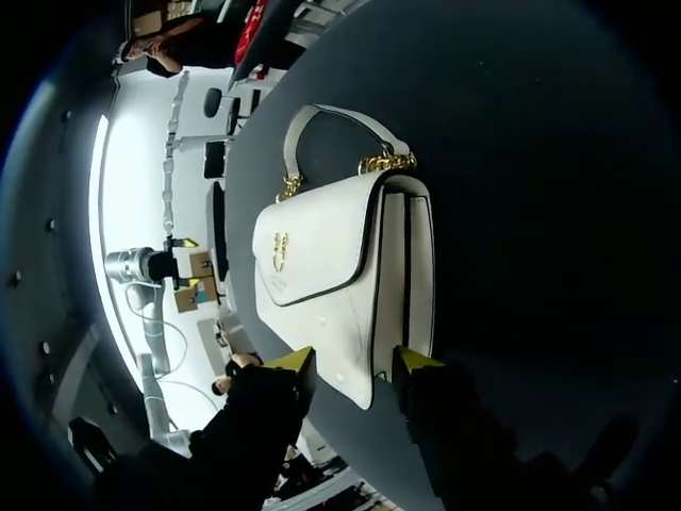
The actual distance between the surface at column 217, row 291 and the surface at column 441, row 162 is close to 300.7 centimetres.
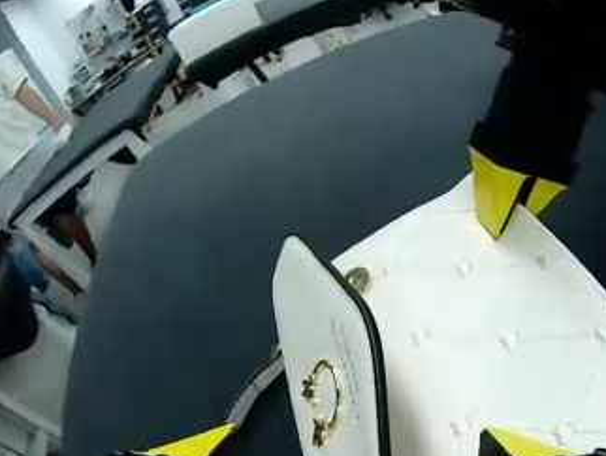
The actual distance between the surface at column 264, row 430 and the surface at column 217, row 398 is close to 5.0 centimetres.
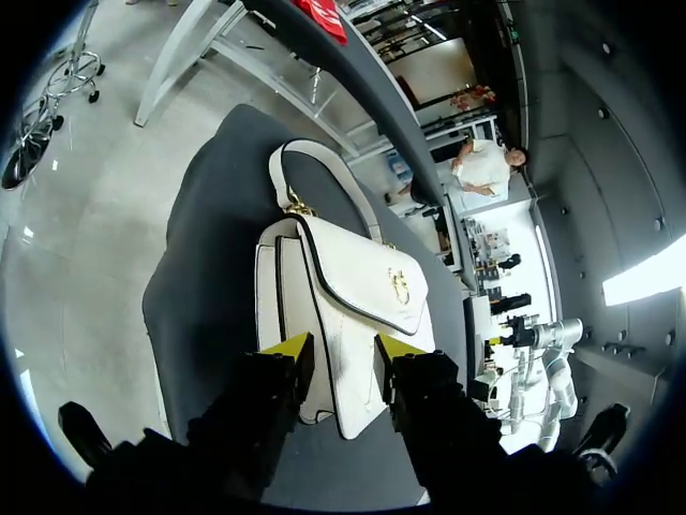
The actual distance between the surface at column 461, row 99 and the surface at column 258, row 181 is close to 414.2 centimetres.
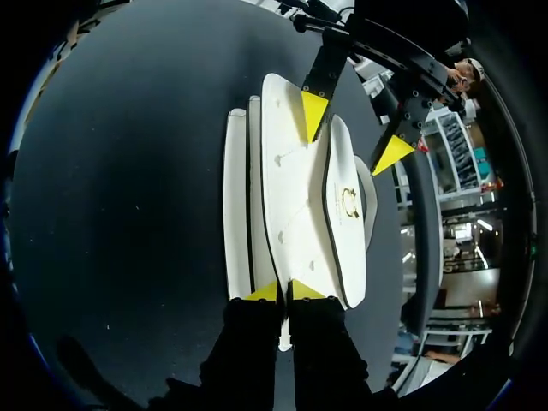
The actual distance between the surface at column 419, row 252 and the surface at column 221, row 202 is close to 98.5 centimetres.
